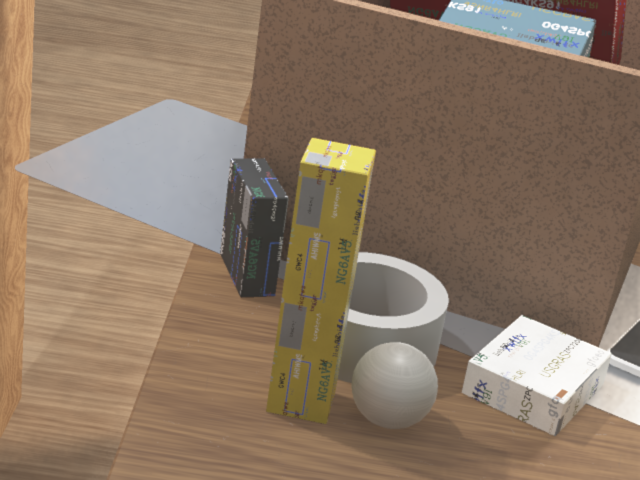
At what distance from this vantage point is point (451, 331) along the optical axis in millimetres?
988

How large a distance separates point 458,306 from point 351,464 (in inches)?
8.68

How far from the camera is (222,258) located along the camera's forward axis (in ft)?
3.403

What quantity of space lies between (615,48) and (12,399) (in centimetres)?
108.2

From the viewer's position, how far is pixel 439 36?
0.928 meters

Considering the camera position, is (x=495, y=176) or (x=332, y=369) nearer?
(x=332, y=369)

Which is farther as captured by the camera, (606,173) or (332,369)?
(606,173)

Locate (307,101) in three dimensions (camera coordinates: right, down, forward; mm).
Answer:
(-9, -104, 986)

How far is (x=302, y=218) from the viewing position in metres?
0.796

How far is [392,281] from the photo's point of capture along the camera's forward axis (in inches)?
38.13

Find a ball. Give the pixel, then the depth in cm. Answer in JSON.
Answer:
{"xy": [394, 385], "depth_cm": 83.3}

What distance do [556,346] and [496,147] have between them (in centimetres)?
14.9

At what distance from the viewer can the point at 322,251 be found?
0.804 m

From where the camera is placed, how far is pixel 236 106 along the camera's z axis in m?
3.058

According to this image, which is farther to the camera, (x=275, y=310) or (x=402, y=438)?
(x=275, y=310)

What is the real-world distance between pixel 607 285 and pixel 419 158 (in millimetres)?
166

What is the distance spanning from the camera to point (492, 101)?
932mm

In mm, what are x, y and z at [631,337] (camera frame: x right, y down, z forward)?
(238, 75, 999)
